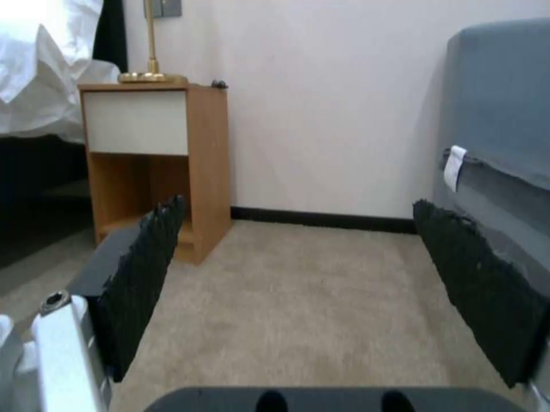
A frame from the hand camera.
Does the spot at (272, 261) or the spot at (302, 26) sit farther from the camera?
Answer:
the spot at (302, 26)
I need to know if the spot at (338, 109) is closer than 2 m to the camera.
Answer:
yes
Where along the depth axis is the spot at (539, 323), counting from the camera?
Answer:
roughly 0.070 m
